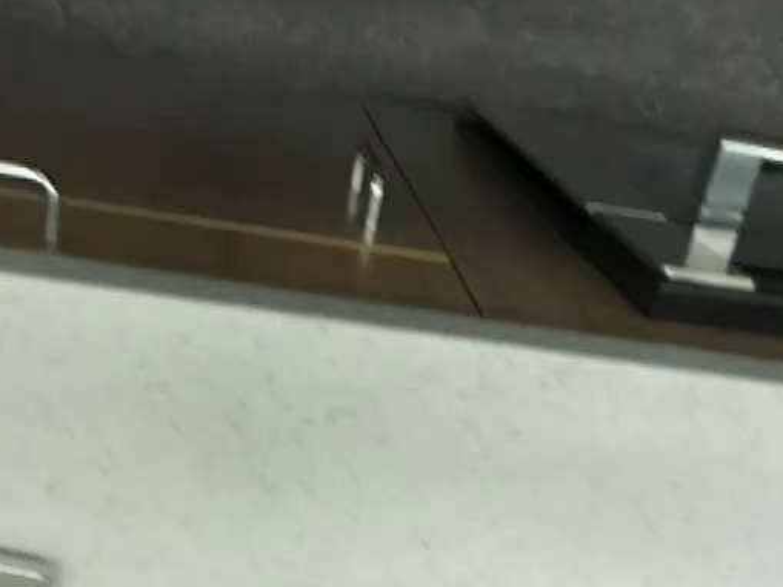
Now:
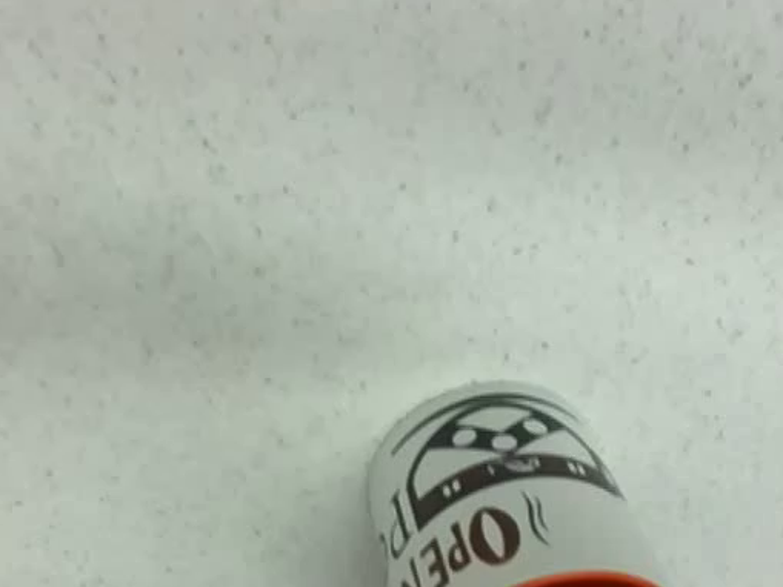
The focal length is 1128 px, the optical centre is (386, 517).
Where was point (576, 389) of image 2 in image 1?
out of view
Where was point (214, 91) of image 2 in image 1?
[434, 509]
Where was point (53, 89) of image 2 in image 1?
[313, 512]
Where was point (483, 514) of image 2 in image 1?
out of view
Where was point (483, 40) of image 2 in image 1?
[643, 468]
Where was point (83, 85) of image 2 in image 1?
[336, 508]
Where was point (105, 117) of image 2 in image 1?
[350, 529]
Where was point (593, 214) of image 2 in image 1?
out of view
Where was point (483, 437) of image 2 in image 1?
out of view
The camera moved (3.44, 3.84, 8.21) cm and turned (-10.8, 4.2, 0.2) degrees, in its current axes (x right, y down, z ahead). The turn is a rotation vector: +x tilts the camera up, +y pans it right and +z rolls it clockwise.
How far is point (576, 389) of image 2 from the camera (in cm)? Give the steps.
In image 1: out of view, so can't triangulate
Depth by eye ≈ 38.3 cm
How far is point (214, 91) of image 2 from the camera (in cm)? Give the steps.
In image 1: (434, 509)
Lens distortion: small
With the camera's turn undone = (434, 509) rotated by (10.8, -4.2, -0.2) degrees = (351, 293)
Shift in y = 293 - 91 = 202 px
Pixels from centre = 293 - 517 = -224 px
Depth = (focal length × move down - pixels from centre × move ahead) / shift = (1128 × 3.84 - (-224) × 8.21) / 202 = (4331.52 - (-1839.04)) / 202 = 6170.56 / 202 = 30.5 cm
